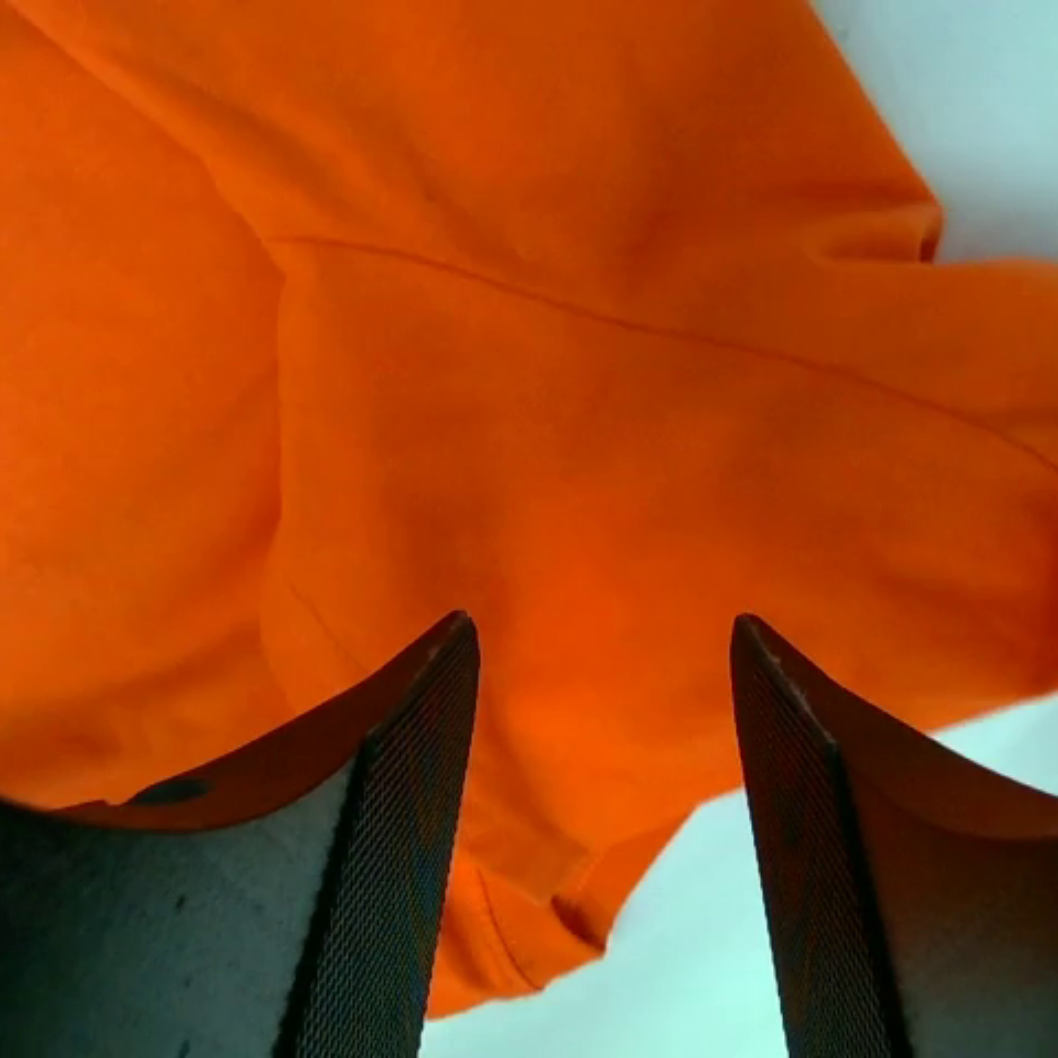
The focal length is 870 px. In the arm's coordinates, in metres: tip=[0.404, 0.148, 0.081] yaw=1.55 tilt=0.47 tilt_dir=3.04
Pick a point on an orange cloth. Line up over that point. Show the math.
Orange cloth: pixel (336, 325)
Where the gripper would land: (594, 515)
Offset right in the image ≈ -0.055 m
Offset up in the image ≈ 0.042 m
Image right, in the arm's axes = (cos(yaw), sin(yaw)) = (cos(1.55), sin(1.55)) = (0.021, 1.000)
Image up, in the arm's axes = (-sin(yaw), cos(yaw)) = (-1.000, 0.021)
Move = offset right · image right + offset up · image up = -0.055 · (0.021, 1.000) + 0.042 · (-1.000, 0.021) = (-0.043, -0.054) m
New position = tip + move = (0.404, 0.148) + (-0.043, -0.054) = (0.361, 0.094) m
Length of the move = √((-0.043)² + (-0.054)²) = 0.069 m
Lined up before the move (within 0.02 m)? 0.069 ≥ 0.02, so no
